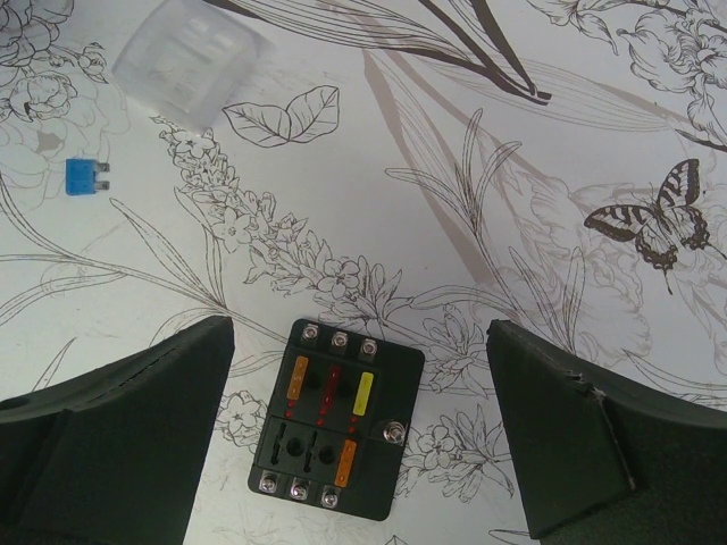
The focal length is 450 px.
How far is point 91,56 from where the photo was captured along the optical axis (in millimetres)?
242

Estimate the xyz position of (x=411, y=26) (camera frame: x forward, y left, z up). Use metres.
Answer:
(0.269, -0.027, 0.151)

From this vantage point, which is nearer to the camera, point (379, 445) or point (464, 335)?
point (379, 445)

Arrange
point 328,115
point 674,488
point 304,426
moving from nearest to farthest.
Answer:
point 674,488 → point 304,426 → point 328,115

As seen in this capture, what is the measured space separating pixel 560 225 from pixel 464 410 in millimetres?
120

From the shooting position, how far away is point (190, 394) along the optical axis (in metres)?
0.11

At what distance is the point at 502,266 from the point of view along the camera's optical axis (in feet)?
0.82

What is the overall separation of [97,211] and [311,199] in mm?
111

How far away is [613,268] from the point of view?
0.26 m

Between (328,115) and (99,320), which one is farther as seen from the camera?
(328,115)

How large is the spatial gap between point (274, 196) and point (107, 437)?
178 millimetres

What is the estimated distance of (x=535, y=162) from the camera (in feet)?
0.86

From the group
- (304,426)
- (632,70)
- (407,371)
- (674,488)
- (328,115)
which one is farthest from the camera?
(632,70)

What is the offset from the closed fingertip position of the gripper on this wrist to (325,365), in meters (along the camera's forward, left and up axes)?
(0.060, 0.014, -0.024)

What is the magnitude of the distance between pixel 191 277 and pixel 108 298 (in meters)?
0.04

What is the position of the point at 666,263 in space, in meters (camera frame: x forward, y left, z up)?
(0.263, -0.178, 0.007)

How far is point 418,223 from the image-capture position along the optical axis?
0.25 meters

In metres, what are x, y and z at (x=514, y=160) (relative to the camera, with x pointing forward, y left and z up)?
(0.262, -0.086, 0.067)

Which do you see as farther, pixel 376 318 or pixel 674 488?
pixel 376 318

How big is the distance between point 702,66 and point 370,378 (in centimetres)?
29.9

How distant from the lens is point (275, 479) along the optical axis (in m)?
0.21

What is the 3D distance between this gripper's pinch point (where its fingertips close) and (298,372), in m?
0.06

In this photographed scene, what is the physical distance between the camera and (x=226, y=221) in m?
0.24

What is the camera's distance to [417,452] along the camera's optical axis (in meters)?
0.23

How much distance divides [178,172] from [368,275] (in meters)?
0.12

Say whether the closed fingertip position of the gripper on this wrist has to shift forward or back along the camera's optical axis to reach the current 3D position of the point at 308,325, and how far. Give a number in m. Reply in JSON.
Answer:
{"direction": "forward", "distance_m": 0.077}

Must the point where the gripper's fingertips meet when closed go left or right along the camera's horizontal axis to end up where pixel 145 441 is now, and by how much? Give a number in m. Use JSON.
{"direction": "left", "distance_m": 0.040}
